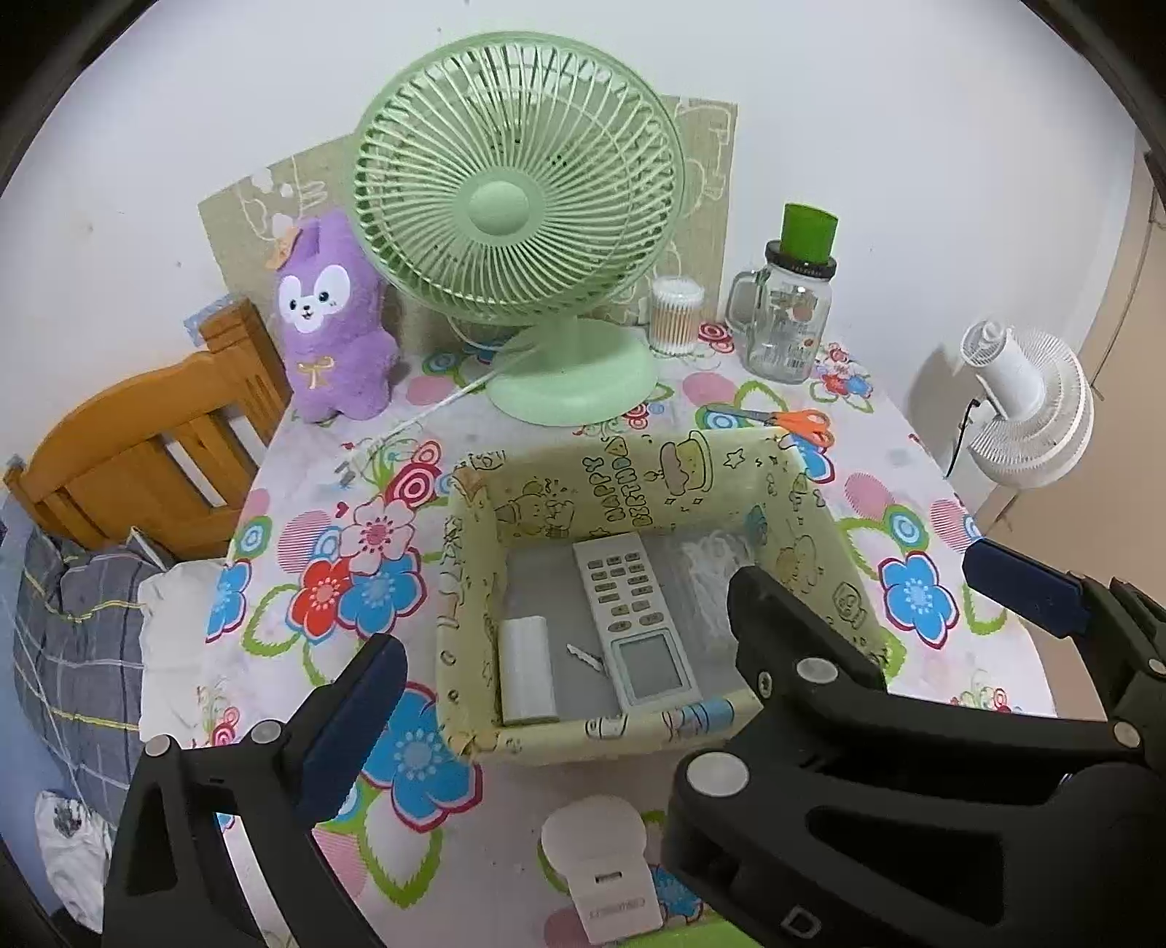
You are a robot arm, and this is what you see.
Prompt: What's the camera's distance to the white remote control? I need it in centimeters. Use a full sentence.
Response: Looking through the camera, the white remote control is about 23 cm away.

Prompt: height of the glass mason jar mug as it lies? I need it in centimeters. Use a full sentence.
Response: As it sits, the glass mason jar mug is 13 cm tall.

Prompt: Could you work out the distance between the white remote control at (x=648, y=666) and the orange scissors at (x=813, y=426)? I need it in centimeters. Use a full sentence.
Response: As the crow flies, the white remote control at (x=648, y=666) to the orange scissors at (x=813, y=426) is 30 cm.

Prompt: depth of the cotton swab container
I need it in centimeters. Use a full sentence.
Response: From where the picture was taken, the cotton swab container is about 42 cm away.

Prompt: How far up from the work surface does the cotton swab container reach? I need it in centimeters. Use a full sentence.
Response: In this pose, the height of the cotton swab container is 7 cm.

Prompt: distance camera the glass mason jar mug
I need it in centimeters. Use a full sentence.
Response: The glass mason jar mug has a depth from the camera of 38 cm.

